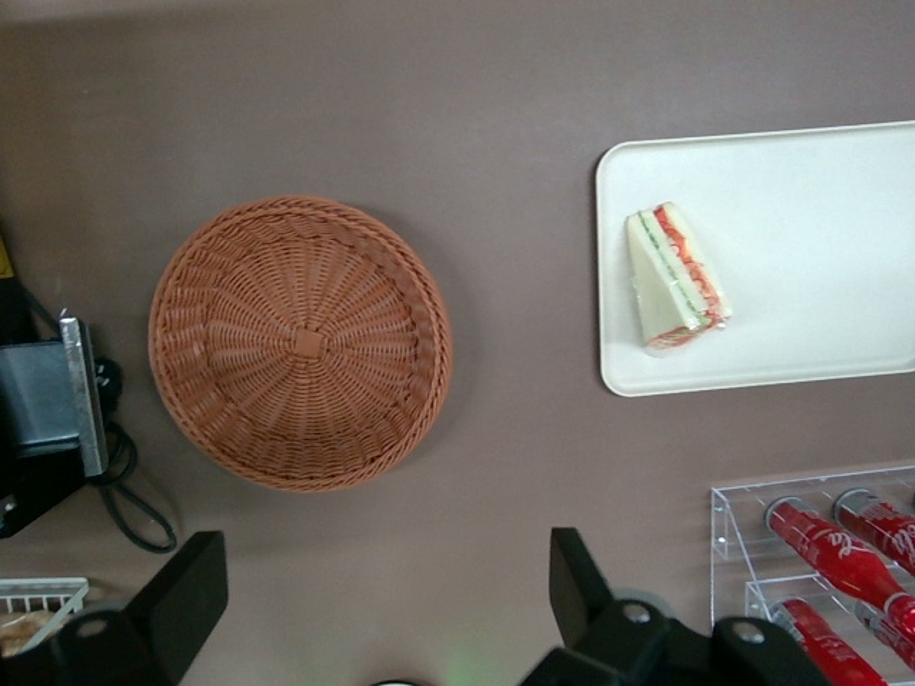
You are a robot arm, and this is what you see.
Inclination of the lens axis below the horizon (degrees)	78
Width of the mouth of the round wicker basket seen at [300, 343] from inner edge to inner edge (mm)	275
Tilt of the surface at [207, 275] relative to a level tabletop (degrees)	52
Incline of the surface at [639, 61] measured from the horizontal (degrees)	0
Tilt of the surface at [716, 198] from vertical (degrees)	90
